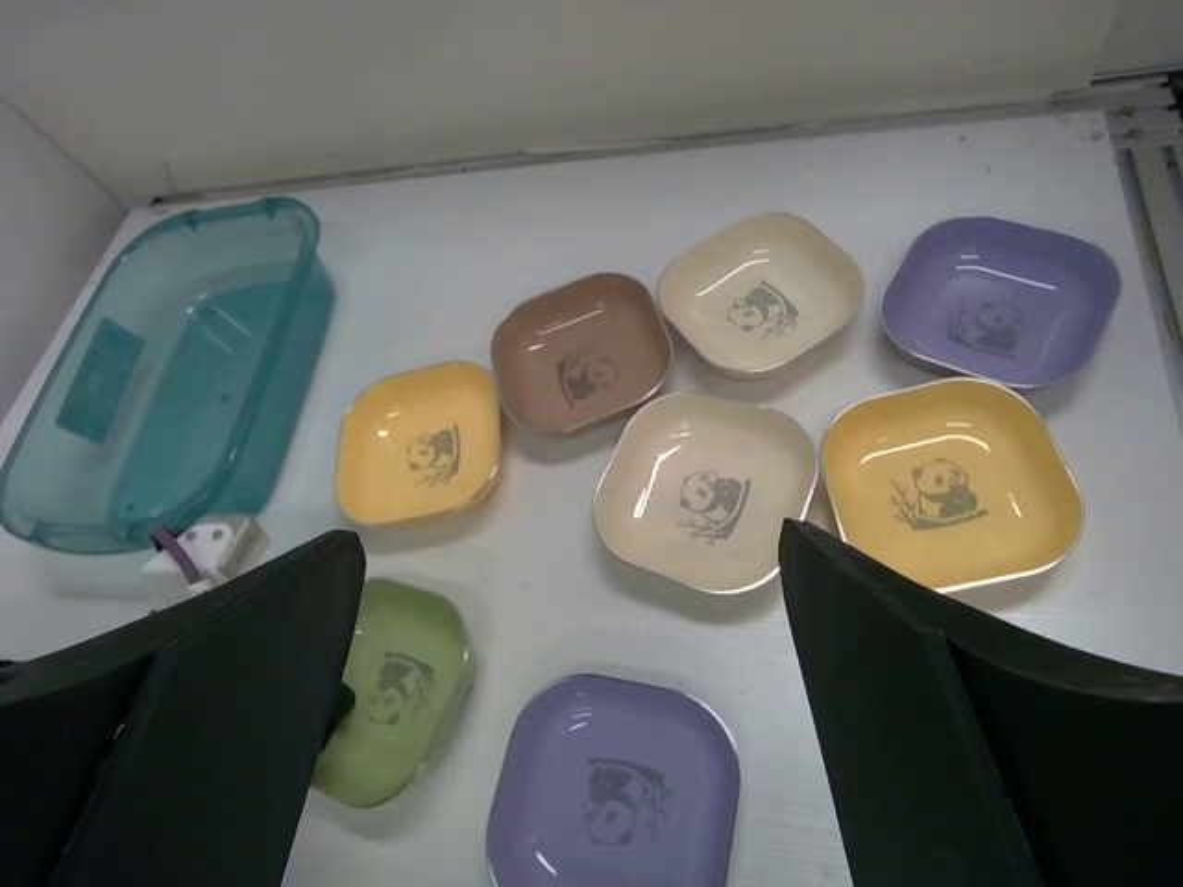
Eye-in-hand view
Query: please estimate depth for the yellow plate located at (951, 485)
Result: That's 49.4 cm.
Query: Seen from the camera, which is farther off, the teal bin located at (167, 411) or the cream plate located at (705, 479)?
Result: I think the teal bin.
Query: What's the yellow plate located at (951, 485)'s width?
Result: That'd be about 14.2 cm.
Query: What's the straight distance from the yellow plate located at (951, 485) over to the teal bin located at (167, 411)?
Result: Just about 71.8 cm.
